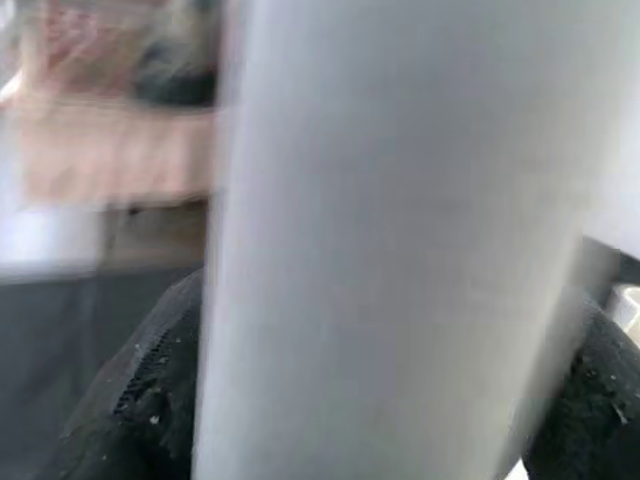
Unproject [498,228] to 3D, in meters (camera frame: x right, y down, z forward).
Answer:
(0.020, -0.001, 0.053)

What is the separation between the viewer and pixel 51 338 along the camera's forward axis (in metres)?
0.39

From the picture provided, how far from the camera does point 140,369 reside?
6.2 cm

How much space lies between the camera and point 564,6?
0.05 meters

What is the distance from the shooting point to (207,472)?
0.06m

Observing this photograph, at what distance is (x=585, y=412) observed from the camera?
6.4cm

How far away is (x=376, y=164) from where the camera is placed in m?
0.05

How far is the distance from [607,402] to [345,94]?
52mm

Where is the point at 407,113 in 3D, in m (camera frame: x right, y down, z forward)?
(0.009, -0.013, 0.048)

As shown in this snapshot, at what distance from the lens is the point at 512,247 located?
0.05m

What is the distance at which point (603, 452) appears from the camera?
6.2 cm

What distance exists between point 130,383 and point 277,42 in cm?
4.6

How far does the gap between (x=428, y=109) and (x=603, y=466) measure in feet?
0.17

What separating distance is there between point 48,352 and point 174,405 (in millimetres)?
374

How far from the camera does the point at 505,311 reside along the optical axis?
0.06 m

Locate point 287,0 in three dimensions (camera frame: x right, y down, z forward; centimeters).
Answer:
(-0.3, -2.6, 4.9)

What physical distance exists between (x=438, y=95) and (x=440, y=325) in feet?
0.09

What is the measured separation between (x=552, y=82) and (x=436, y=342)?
31 mm
